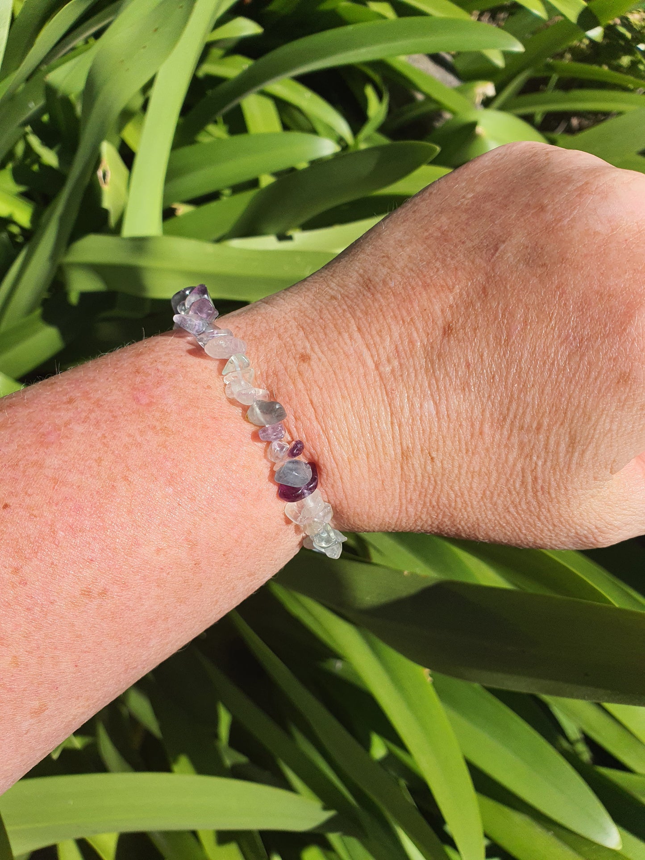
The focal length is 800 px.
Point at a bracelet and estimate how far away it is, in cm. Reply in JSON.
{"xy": [264, 418], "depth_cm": 17.1}
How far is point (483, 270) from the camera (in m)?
0.174
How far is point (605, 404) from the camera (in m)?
0.163
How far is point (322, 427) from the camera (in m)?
0.181
